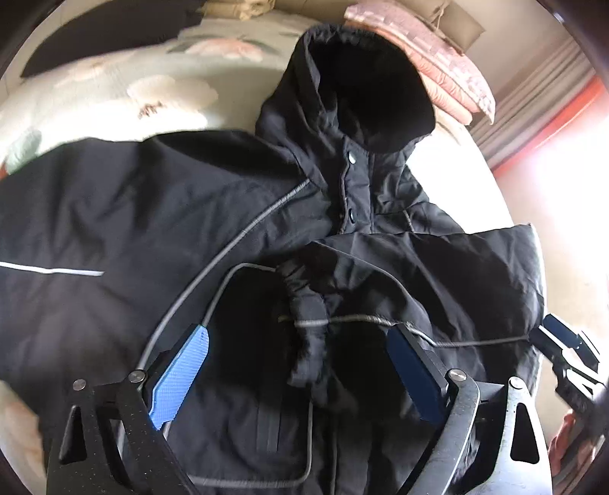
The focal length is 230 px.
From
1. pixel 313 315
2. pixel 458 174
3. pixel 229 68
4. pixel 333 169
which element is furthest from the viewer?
pixel 458 174

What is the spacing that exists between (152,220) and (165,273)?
0.138 ft

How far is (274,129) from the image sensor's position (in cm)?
20.1

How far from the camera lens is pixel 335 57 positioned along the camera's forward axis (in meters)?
0.25

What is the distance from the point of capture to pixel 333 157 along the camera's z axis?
21.6 centimetres

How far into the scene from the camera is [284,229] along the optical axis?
18.4 cm

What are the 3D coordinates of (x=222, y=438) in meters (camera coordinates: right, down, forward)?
(-0.052, 0.120, 0.115)

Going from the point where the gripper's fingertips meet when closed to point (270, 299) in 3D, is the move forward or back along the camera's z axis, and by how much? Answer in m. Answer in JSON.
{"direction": "forward", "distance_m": 0.034}

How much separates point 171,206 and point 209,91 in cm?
22.1

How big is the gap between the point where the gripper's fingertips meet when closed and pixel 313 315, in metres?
0.008

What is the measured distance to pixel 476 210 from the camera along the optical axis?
1.355ft

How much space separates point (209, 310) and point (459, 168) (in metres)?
0.63

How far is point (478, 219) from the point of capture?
0.40 metres

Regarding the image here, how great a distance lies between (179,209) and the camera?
15.6cm

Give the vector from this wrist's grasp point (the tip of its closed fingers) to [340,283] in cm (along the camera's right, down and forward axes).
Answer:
(2.4, -1.9, 1.0)

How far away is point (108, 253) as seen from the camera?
0.403 ft

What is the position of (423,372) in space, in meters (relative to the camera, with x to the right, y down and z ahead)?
(0.047, 0.044, 0.072)

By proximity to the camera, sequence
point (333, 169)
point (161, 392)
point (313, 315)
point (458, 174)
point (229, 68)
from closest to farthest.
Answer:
point (161, 392), point (313, 315), point (333, 169), point (229, 68), point (458, 174)

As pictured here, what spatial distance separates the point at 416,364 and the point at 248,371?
107mm

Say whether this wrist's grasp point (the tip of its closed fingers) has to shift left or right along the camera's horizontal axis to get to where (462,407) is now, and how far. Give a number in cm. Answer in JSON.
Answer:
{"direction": "right", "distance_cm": 5.1}

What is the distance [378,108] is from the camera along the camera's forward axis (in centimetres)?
29.3

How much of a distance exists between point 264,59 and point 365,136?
0.30 meters

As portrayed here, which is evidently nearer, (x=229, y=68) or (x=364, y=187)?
(x=364, y=187)

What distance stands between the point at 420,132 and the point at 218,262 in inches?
12.04

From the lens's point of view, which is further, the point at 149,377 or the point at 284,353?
the point at 284,353

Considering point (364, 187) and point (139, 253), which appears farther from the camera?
point (364, 187)

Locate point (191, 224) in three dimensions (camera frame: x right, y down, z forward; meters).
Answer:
(-0.080, -0.025, 0.157)
